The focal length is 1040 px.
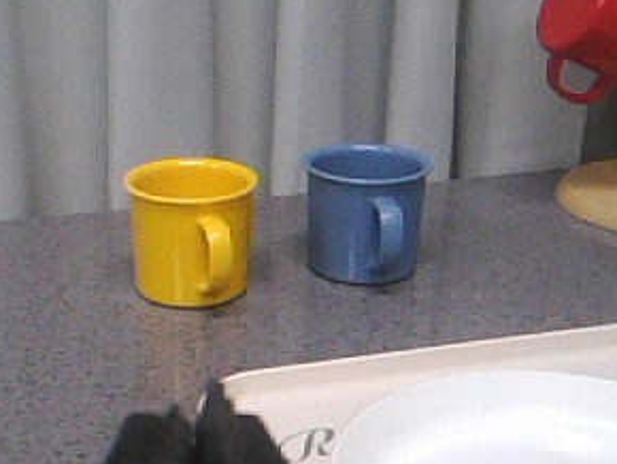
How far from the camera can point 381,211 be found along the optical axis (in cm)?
60.3

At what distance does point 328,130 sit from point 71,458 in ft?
1.299

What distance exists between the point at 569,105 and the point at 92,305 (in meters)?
0.432

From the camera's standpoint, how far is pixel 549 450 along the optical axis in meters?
0.463

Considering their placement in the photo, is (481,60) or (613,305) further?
(481,60)

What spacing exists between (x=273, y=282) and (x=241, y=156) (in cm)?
18.1

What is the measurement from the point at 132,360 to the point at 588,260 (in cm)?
30.7

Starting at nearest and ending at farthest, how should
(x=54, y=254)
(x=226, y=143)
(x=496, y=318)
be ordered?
(x=496, y=318) → (x=54, y=254) → (x=226, y=143)

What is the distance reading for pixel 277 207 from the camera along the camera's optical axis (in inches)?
29.98

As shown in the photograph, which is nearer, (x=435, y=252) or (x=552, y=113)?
(x=435, y=252)

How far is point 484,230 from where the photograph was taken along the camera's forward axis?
729 millimetres

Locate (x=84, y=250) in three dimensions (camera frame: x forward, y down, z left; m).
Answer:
(0.675, 0.012, 0.147)

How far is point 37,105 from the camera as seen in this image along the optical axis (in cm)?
72.6

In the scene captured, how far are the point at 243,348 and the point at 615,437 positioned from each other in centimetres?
18.7

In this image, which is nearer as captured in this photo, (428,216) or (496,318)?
(496,318)

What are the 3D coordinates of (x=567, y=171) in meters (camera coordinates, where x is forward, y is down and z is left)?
(0.855, -0.048, -0.202)

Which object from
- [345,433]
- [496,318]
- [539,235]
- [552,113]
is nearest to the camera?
[345,433]

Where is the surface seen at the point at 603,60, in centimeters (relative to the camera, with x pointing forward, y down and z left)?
(68.6, -10.8, -18.4)

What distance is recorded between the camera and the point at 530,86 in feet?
2.723

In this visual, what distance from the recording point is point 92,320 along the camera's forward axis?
22.68 inches

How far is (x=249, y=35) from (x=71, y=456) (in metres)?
0.404

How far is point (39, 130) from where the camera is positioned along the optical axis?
0.733 metres

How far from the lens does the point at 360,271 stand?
0.628 m
